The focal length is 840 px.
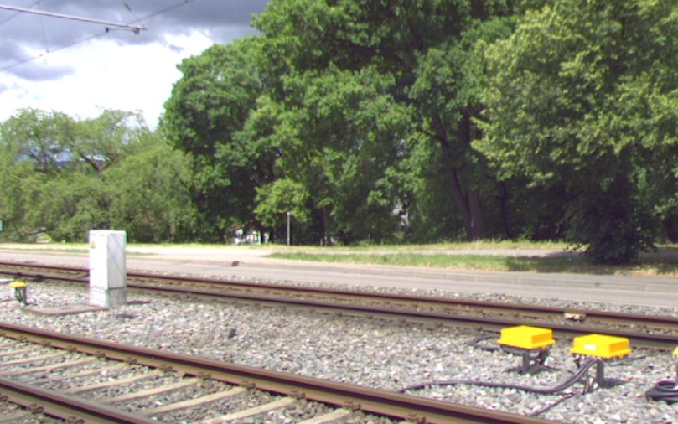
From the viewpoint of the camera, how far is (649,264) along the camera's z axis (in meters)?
18.7

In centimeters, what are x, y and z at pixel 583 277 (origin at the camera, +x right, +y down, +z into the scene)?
(522, 136, 1739)

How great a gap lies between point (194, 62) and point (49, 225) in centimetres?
1840

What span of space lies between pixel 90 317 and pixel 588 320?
23.0 ft

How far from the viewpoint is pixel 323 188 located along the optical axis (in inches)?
2420

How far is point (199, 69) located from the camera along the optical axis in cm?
6570

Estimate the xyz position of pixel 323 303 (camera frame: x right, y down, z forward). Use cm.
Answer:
(-24, 149, 1405)

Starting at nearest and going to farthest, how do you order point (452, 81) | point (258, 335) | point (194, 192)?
point (258, 335), point (452, 81), point (194, 192)

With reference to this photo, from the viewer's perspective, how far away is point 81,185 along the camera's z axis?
191 ft

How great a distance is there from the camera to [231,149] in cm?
6676

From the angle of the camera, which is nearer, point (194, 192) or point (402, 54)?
point (402, 54)

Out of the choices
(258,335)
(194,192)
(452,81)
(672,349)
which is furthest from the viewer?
(194,192)

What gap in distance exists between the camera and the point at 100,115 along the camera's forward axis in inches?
2638

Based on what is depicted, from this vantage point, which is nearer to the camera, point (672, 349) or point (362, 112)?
point (672, 349)

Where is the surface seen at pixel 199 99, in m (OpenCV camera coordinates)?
(-10.37, -8.28, 64.50)

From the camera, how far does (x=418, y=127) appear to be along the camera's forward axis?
102 feet

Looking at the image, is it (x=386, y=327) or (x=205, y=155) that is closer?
(x=386, y=327)

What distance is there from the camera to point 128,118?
66.7 meters

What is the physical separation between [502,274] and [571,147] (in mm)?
3273

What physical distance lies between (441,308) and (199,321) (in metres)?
3.46

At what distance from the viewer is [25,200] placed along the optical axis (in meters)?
56.5

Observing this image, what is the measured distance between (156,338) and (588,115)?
9.91 meters

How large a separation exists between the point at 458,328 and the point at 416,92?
19.5 metres
